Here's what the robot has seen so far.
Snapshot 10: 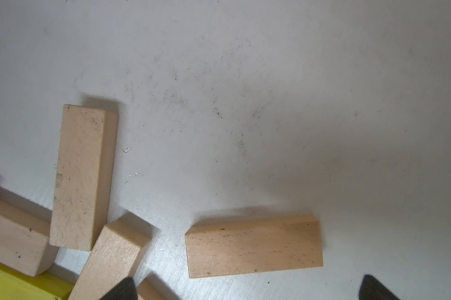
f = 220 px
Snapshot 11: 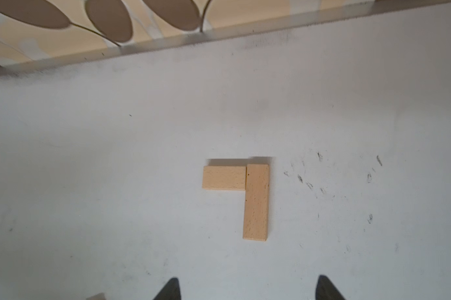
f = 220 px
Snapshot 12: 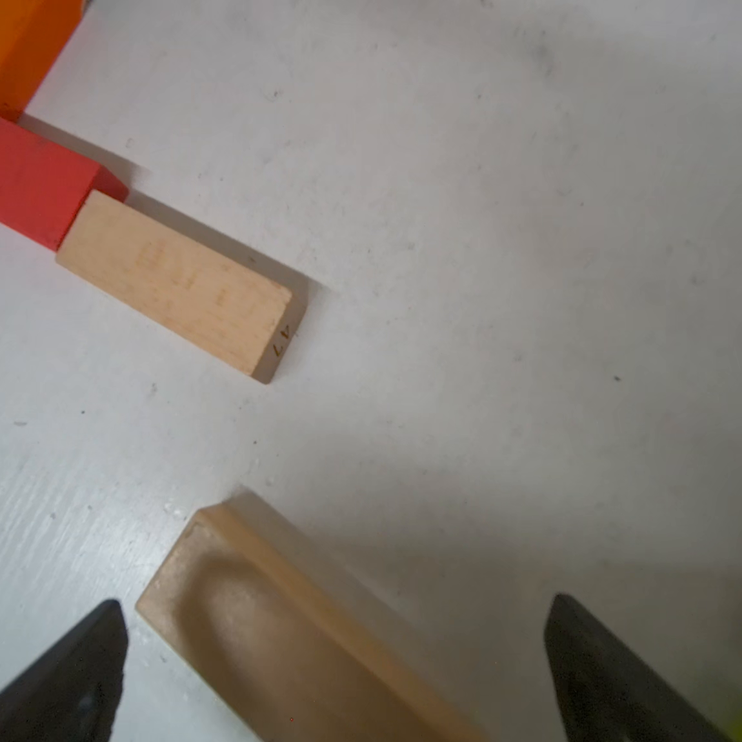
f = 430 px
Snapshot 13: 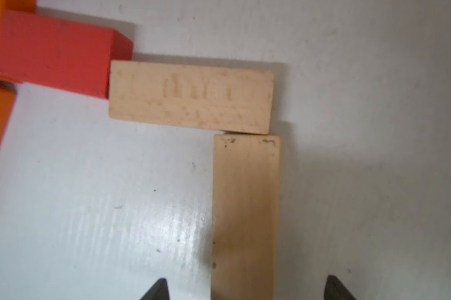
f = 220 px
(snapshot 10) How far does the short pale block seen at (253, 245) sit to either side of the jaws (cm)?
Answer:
Right 0.7 centimetres.
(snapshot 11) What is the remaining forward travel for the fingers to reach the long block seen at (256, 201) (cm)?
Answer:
16.6 centimetres.
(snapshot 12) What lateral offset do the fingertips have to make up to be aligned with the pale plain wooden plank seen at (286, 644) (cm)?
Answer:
Left 0.9 centimetres.
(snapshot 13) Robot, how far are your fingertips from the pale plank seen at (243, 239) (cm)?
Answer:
2.2 centimetres.
